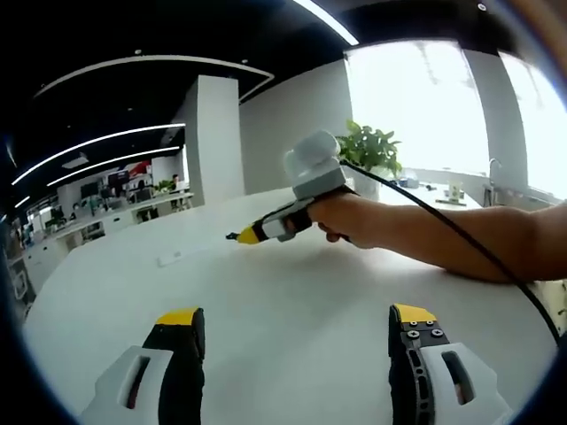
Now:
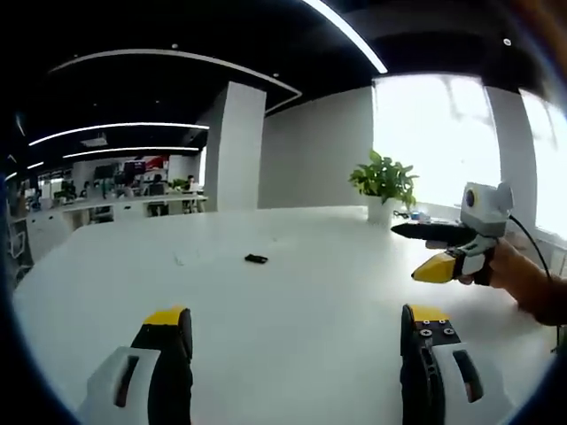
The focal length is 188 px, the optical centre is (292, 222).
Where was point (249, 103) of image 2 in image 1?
[221, 93]
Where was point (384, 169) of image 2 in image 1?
[364, 138]
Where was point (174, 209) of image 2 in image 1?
[163, 211]
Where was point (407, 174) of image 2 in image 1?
[389, 141]
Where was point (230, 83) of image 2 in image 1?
[200, 77]
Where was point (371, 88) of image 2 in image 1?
[344, 61]
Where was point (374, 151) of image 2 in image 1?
[352, 122]
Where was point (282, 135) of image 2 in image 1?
[259, 119]
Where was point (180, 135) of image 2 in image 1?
[158, 138]
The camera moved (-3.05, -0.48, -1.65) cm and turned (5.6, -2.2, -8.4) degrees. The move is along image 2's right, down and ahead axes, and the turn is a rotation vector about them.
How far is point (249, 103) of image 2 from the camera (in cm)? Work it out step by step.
In image 1: (221, 93)
Lens distortion: too large to triangulate
Depth by eye ≈ 245.4 cm
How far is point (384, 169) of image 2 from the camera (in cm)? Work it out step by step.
In image 1: (364, 138)
Lens distortion: too large to triangulate
Depth by eye ≈ 83.1 cm
